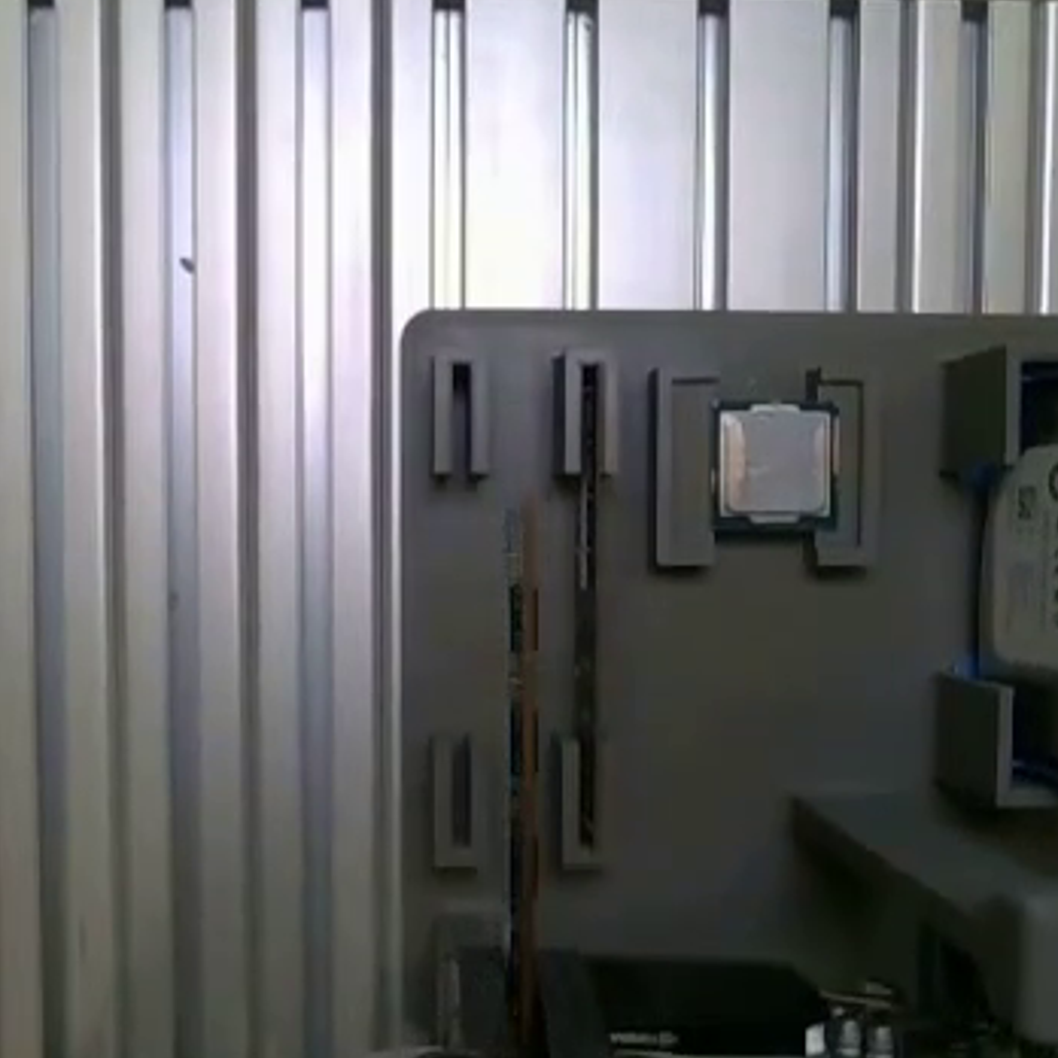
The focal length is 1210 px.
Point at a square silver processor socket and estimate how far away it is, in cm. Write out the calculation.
Location: (776, 451)
Endpoints: (715, 465), (834, 465)
Apparent size = 834 - 715 = 119 px
Real size ~ 3.4 cm
Depth = focal length * real size / apparent size = 1210 * 3.4 / 119 = 34.6 cm
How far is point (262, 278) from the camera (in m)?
0.351
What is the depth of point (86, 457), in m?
0.351
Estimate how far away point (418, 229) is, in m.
0.351
